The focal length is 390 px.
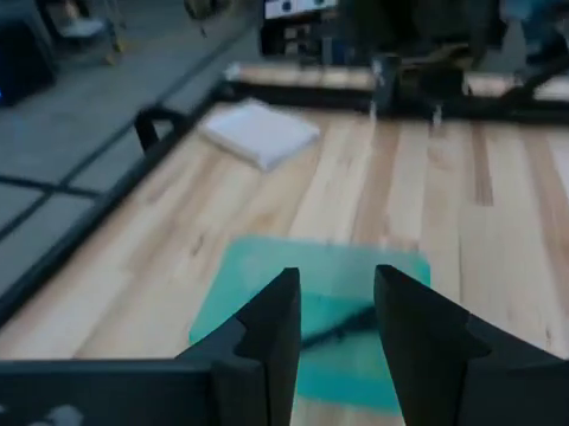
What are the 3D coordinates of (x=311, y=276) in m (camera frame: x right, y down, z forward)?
(0.029, 0.069, 0.415)

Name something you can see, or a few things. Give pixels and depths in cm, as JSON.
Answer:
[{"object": "tray", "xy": [333, 278], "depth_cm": 41.1}]

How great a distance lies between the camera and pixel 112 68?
3298 millimetres

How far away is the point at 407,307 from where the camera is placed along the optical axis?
7.9 centimetres

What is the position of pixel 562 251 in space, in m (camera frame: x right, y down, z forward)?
(0.307, 0.043, 0.407)

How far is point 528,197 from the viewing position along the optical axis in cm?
47.9

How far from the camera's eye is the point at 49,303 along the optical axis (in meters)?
0.421

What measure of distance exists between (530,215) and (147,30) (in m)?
4.363

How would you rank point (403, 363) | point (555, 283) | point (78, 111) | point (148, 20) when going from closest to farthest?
point (403, 363), point (555, 283), point (78, 111), point (148, 20)

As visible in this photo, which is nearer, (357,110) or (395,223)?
(395,223)

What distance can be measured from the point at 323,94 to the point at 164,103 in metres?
2.218

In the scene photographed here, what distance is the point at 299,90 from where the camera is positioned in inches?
29.02

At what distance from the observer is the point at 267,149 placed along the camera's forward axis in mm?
596

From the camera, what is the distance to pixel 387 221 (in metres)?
0.469

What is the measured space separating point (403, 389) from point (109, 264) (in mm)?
441

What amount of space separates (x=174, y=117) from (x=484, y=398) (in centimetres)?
67.7

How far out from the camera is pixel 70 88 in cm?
304.8
